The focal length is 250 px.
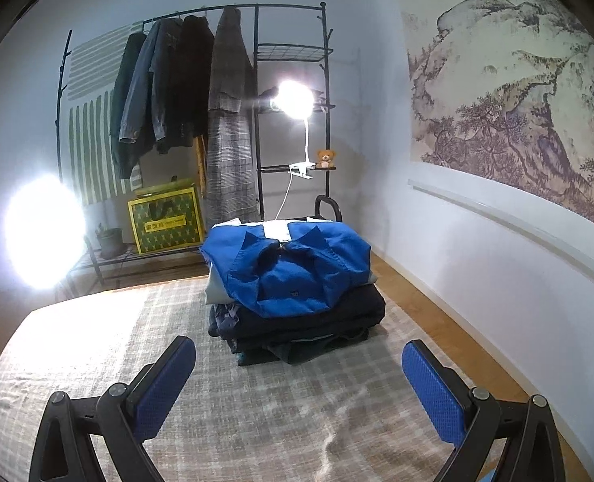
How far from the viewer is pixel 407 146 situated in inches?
43.87

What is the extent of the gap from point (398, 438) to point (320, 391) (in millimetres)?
139

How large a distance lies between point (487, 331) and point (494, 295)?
150 millimetres

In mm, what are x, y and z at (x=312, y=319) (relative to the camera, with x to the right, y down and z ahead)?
(25, 121, 371)

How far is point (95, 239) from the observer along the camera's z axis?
106.0cm

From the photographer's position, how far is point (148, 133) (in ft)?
2.621

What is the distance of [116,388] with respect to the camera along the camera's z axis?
0.186 ft

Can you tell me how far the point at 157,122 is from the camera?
0.753 metres

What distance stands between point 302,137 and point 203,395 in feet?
4.953

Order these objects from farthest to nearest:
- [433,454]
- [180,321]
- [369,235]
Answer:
[369,235] > [180,321] > [433,454]

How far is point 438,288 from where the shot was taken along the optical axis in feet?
3.343

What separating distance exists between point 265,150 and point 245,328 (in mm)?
1300

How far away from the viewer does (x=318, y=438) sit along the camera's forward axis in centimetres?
24.6

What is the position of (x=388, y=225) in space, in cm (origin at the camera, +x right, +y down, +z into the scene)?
(53.9, -9.9, 140.5)

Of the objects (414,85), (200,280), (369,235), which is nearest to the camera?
(200,280)

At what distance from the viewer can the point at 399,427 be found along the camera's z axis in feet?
0.807

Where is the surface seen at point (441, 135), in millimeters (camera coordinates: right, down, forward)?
(614, -470, 871)

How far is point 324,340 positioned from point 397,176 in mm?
1116

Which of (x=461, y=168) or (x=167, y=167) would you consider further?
(x=167, y=167)

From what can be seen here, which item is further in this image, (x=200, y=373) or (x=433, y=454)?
(x=200, y=373)

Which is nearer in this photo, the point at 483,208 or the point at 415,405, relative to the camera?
the point at 415,405

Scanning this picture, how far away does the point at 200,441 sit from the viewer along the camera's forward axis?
0.229 meters

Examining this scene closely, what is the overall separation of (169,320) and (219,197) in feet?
1.914
